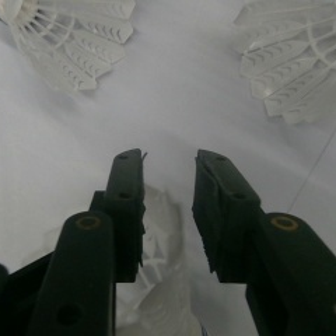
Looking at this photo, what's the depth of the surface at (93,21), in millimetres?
159
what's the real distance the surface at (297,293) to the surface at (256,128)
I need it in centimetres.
10.1
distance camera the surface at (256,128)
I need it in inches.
5.8
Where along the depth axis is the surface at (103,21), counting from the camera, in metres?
0.159
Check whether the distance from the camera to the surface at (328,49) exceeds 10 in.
nope
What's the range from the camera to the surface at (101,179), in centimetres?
15.0
